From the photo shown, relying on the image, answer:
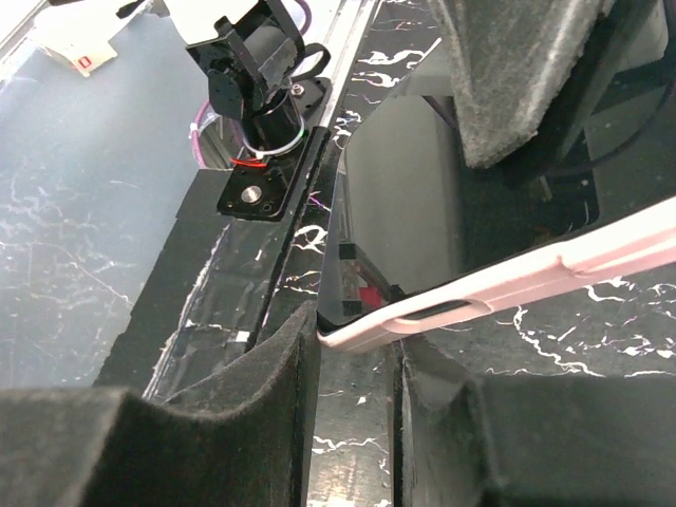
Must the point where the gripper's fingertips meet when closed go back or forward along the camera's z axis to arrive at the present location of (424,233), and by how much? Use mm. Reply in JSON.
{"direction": "back", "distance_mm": 61}

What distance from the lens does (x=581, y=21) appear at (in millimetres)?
64

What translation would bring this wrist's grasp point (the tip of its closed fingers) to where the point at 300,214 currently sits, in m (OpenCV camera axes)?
(-0.040, -0.056, 0.292)

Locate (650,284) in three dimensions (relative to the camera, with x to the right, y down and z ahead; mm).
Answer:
(238, 24, 327)

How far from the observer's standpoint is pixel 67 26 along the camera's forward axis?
67.7 cm

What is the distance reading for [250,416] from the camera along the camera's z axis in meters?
0.06

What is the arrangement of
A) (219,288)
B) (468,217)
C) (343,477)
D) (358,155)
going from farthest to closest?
(219,288), (343,477), (358,155), (468,217)

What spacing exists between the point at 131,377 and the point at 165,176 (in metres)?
0.22

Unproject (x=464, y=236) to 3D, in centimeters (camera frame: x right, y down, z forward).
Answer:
(2.2, -0.3, 7.8)

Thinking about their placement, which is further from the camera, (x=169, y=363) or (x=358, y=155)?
(x=169, y=363)

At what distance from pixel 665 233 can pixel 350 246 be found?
0.08 meters

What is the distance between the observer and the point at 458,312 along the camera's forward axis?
82mm

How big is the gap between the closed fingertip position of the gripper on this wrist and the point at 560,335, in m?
0.24

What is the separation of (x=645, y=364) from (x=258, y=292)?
1.006 feet

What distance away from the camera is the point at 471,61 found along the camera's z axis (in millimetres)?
80

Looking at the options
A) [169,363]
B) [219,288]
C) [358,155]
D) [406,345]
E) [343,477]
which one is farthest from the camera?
[219,288]

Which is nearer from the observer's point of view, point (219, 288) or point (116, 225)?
point (219, 288)

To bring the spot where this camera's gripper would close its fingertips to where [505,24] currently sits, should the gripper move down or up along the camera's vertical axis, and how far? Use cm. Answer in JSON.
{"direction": "up", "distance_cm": 5.7}

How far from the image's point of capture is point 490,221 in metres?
0.07

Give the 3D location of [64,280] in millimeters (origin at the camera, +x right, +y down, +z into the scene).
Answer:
(-263, 26, 464)

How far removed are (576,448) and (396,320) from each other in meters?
0.07

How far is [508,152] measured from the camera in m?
0.07

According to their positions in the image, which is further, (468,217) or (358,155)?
(358,155)

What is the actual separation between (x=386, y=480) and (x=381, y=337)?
24.1 cm

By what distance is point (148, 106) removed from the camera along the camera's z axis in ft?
1.92

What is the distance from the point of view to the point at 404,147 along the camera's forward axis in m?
0.11

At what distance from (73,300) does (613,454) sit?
1.626 feet
